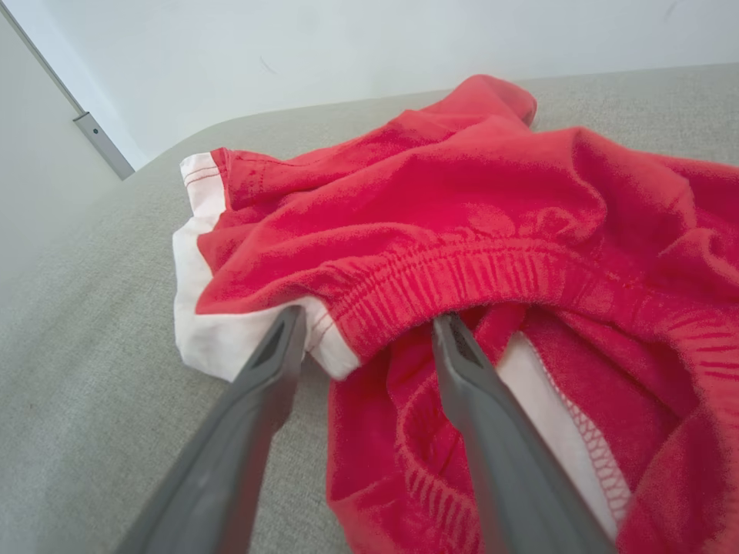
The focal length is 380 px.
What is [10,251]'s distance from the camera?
32.97 inches

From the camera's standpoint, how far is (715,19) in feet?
1.081

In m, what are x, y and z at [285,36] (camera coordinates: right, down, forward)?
(-0.131, -0.372, 0.576)

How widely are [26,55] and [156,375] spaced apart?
107.7 cm

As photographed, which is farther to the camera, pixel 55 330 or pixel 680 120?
pixel 55 330

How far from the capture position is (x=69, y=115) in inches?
35.80

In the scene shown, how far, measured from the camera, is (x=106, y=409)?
176 millimetres

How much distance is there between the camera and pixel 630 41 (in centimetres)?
37.5

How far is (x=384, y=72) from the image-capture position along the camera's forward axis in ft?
1.763

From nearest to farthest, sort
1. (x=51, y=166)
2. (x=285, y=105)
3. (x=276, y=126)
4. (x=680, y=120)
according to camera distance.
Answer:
(x=680, y=120)
(x=276, y=126)
(x=285, y=105)
(x=51, y=166)

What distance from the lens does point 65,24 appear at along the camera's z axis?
80.9cm

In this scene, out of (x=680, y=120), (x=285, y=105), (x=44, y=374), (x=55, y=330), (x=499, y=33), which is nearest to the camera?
(x=680, y=120)

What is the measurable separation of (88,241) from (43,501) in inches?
9.43

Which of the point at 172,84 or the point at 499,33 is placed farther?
the point at 172,84

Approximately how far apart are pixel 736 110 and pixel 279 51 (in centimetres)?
60.3

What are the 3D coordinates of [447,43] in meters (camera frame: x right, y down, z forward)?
(0.099, -0.296, 0.469)

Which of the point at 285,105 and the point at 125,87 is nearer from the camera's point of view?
the point at 285,105

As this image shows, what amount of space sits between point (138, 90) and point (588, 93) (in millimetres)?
951

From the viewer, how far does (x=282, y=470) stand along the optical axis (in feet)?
0.423

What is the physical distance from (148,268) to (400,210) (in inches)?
7.71

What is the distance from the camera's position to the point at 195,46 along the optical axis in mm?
682

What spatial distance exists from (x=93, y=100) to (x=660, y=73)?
1176 millimetres

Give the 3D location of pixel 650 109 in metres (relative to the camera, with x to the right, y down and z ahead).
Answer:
(0.158, -0.095, 0.203)
